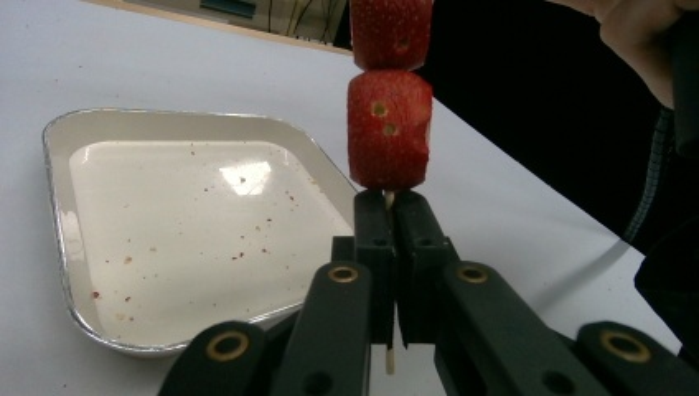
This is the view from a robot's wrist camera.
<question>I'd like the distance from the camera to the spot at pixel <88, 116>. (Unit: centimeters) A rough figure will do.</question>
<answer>About 19cm</answer>
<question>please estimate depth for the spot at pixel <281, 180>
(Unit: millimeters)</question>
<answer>About 235mm</answer>
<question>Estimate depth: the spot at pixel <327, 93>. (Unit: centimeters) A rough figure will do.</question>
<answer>About 40cm</answer>
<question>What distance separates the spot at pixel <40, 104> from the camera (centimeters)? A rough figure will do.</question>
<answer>About 21cm</answer>
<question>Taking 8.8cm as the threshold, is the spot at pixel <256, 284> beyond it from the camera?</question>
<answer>Yes</answer>
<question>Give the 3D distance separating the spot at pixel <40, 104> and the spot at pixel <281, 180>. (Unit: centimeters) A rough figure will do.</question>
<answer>About 15cm</answer>
